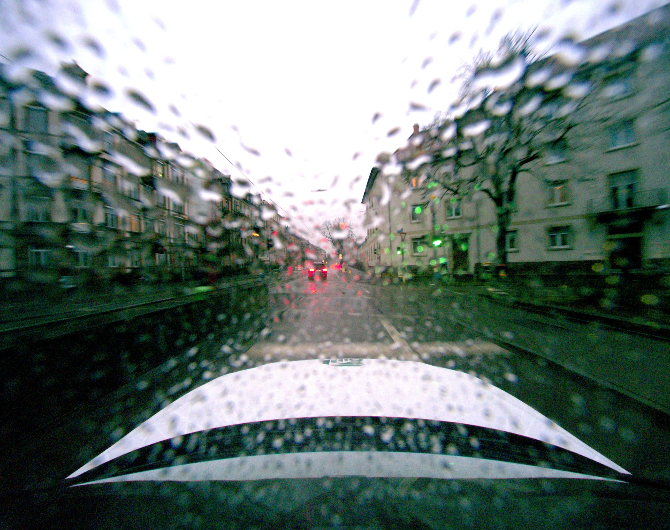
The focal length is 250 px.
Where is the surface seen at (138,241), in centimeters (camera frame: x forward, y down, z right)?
(2737, -232, -2202)

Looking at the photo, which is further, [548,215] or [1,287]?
[1,287]

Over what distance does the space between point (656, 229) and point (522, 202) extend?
22.6 feet

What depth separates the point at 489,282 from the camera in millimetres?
15448

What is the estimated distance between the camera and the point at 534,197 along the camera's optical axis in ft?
60.6

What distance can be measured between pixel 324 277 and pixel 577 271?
19321mm

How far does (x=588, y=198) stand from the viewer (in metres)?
16.7

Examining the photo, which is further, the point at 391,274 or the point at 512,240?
the point at 391,274

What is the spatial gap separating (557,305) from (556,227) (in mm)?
15135

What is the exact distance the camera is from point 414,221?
2294cm

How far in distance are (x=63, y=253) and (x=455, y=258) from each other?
33309 mm

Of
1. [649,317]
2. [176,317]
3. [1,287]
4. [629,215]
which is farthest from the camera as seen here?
[1,287]

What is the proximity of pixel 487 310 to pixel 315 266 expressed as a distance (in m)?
18.4

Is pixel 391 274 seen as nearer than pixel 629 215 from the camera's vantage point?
No

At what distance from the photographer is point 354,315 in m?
7.72

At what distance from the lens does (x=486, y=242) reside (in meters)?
20.2

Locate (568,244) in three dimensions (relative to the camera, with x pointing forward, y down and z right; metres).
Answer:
(17.55, -1.33, 16.00)

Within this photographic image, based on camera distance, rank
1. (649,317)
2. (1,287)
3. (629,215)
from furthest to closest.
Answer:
1. (1,287)
2. (629,215)
3. (649,317)

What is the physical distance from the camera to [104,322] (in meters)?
2.60

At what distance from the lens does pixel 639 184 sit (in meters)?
15.2

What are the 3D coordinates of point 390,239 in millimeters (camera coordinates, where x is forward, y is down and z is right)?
(23465, -2249, 4774)

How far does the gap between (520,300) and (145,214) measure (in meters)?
35.1

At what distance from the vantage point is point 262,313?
7590 millimetres
